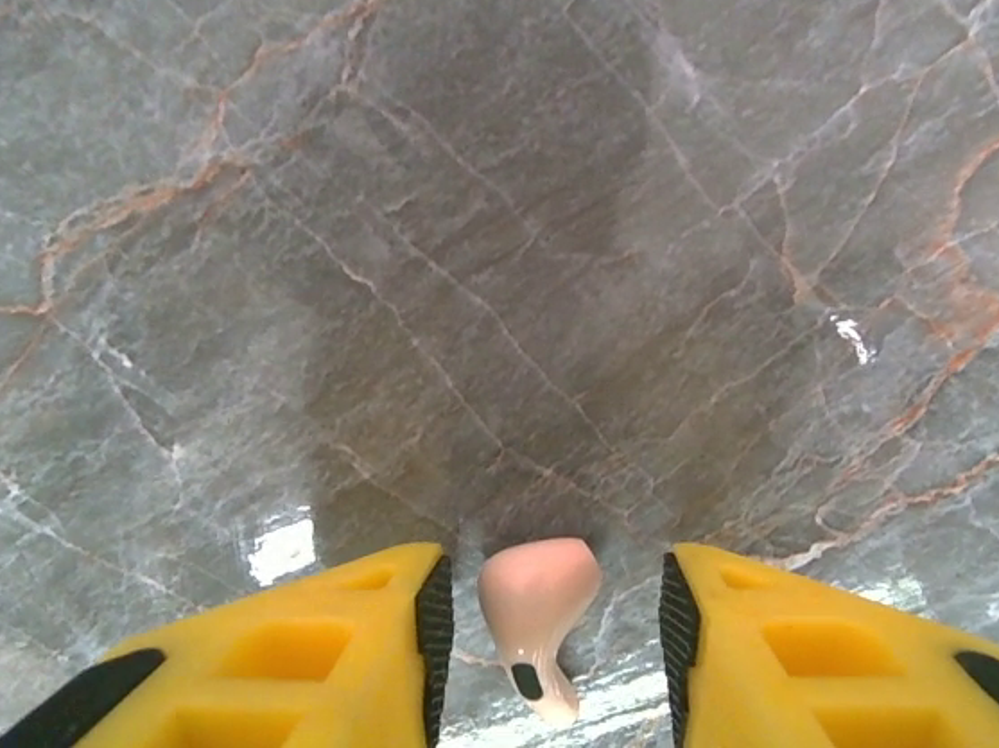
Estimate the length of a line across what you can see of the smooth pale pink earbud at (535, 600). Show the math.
True span ≈ 2.0 cm
Opposite edges: (520, 691), (546, 541)
Span in the image = √((546 - 520)² + (691 - 541)²) = 152 px
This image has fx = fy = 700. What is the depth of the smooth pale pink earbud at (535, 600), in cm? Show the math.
Depth = focal length × true span / span in the image = 700 × 2.0 / 152 = 9.2 cm
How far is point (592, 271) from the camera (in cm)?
8.6
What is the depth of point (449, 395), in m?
0.09
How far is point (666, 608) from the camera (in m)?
0.09
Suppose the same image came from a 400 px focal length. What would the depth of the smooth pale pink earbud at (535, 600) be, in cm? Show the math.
Depth = focal length × true span / span in the image = 400 × 2.0 / 152 = 5.3 cm
